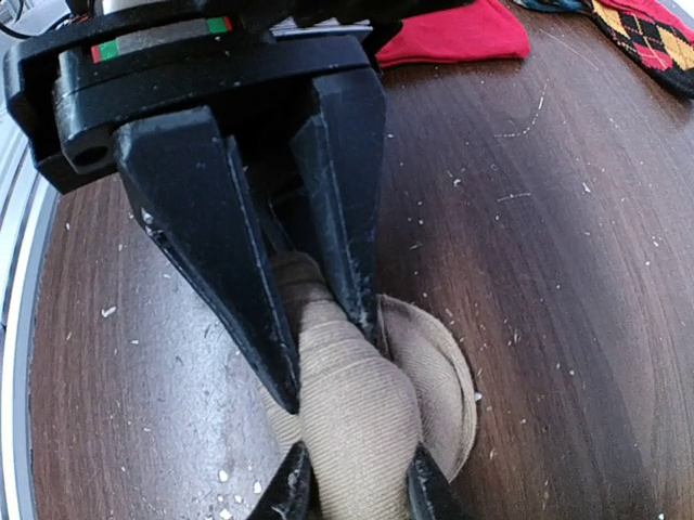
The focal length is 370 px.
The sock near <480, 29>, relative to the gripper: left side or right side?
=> Should be right.
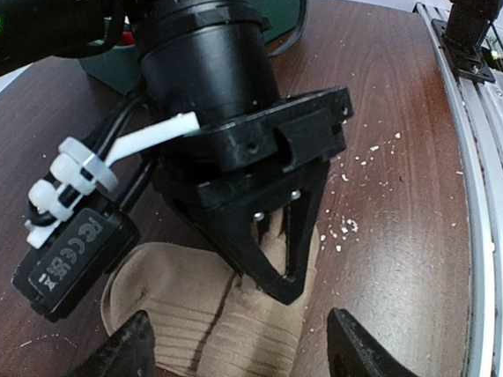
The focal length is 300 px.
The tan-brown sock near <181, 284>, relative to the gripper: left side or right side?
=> Should be left.
